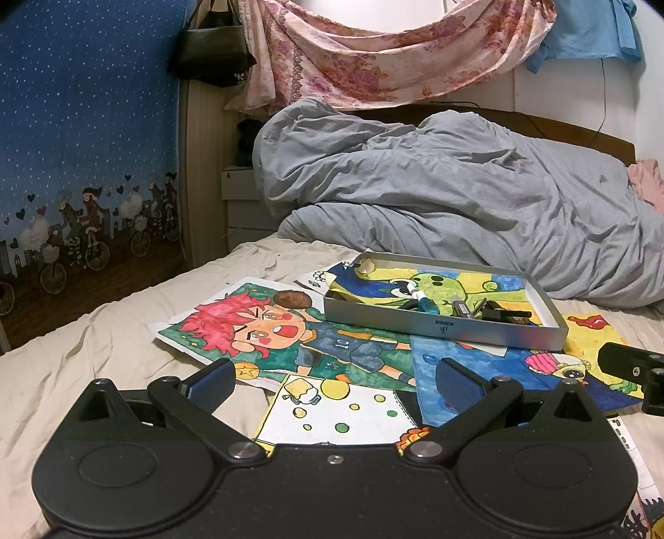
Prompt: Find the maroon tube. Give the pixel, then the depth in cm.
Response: I can't see the maroon tube here.

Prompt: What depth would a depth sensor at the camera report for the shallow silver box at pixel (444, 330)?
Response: 38.3 centimeters

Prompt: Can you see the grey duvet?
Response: yep

